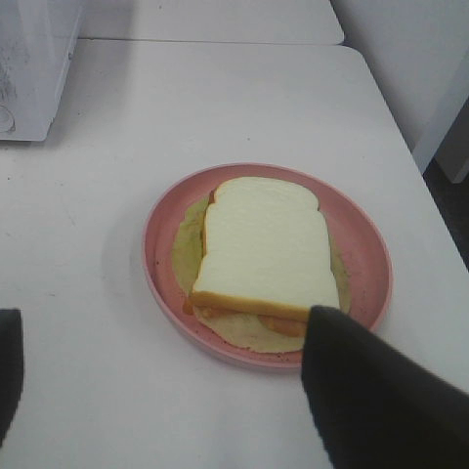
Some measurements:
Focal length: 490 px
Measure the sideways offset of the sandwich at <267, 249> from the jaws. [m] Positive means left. -0.085
